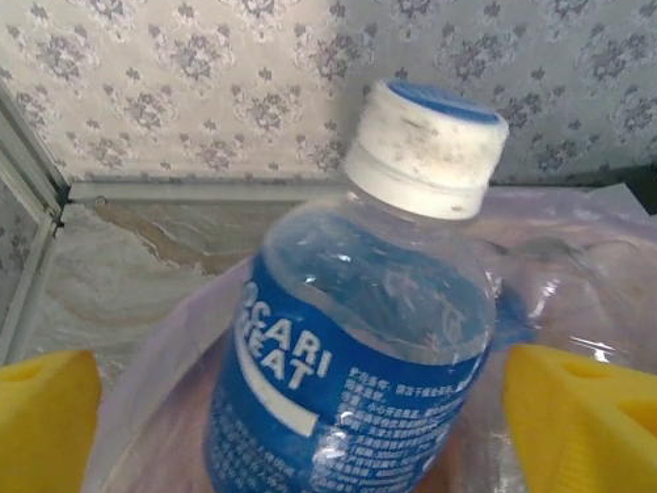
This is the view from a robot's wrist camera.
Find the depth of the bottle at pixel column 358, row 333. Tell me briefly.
The bottle at pixel column 358, row 333 sits about 0.105 m away.

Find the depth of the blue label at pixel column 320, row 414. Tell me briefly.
The blue label at pixel column 320, row 414 sits about 0.107 m away.

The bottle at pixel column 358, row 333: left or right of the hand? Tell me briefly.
Right.

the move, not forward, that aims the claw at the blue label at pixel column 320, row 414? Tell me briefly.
Approximately 0.005 m to the right and 0.018 m down.

